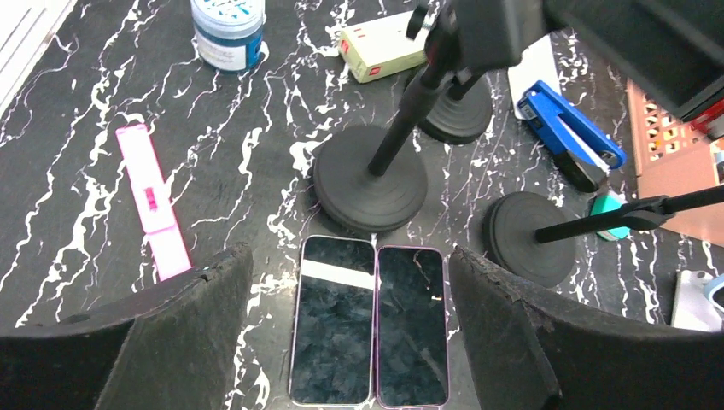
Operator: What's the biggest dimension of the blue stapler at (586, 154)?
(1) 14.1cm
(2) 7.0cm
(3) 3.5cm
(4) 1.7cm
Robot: 1
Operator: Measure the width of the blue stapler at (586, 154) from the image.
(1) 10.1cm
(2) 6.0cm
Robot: 2
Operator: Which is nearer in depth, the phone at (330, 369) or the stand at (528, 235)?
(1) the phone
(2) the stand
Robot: 1
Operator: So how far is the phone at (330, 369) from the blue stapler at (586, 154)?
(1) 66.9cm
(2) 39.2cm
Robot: 2
